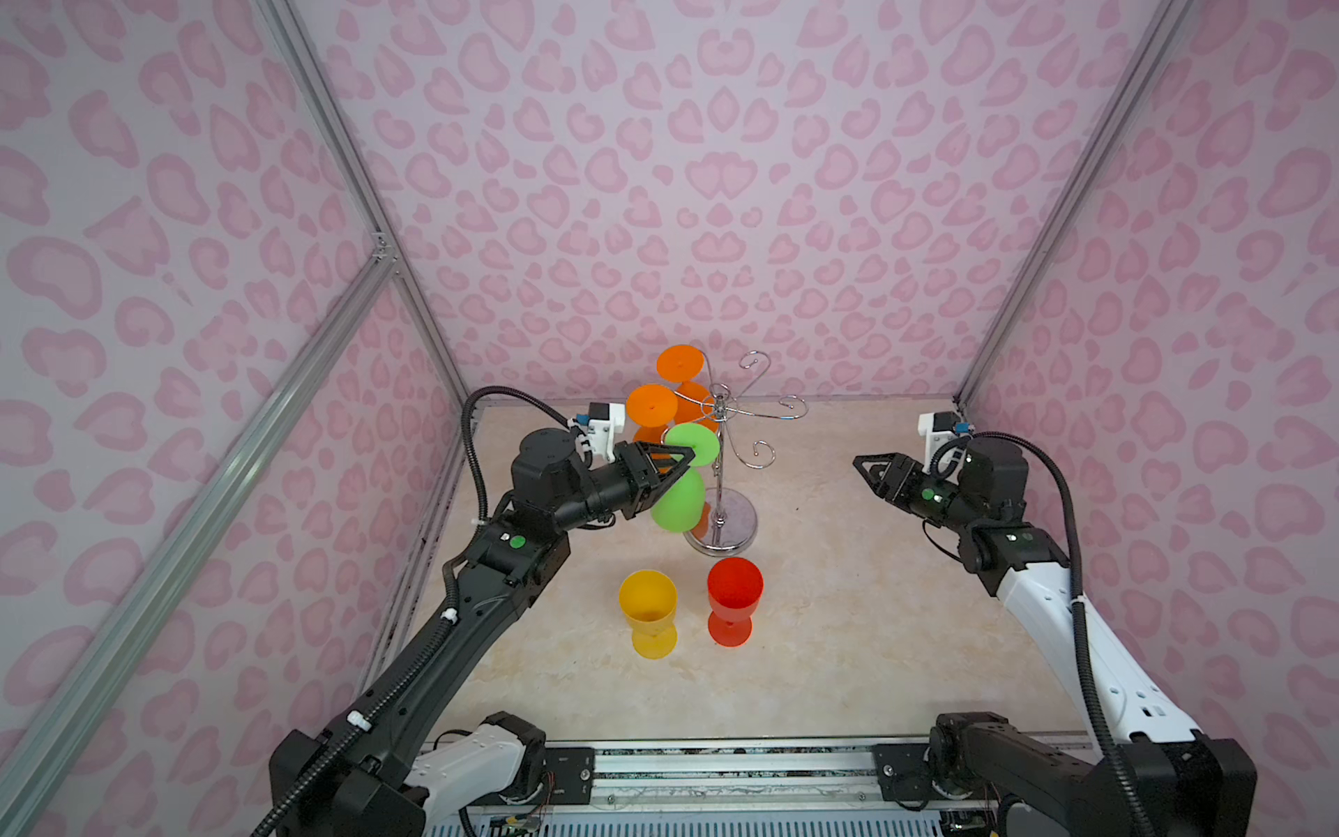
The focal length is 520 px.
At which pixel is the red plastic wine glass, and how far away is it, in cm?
(734, 586), 76.4 cm
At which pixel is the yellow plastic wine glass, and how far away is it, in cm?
(648, 601), 79.6 cm
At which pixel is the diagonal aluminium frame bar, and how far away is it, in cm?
(279, 416), 67.2 cm
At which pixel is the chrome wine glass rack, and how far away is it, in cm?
(723, 529), 101.4 cm
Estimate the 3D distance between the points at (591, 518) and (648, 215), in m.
0.592
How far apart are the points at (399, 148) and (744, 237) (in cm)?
59.0
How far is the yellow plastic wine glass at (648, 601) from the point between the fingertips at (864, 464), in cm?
38.9
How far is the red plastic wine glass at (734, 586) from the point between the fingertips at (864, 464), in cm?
26.9
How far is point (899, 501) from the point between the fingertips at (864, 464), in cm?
10.9
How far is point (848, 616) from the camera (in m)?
0.902
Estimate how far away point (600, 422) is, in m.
0.658
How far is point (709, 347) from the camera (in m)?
1.159
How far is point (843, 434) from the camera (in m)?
1.170
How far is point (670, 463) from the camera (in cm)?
68.5
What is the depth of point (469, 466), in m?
0.596
